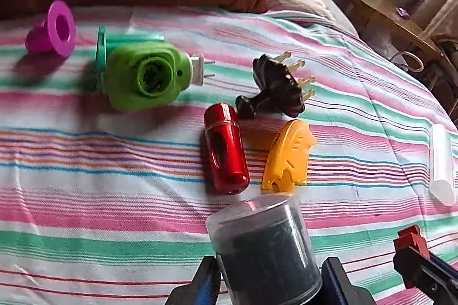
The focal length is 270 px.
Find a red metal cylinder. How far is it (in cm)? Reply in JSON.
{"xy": [225, 155], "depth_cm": 18.2}
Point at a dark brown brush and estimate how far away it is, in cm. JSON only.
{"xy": [272, 87], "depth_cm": 21.8}
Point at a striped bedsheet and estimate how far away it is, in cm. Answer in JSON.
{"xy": [55, 191], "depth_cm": 13.4}
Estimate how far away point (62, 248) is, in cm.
12.3
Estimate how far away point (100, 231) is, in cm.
13.9
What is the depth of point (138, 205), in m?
0.158
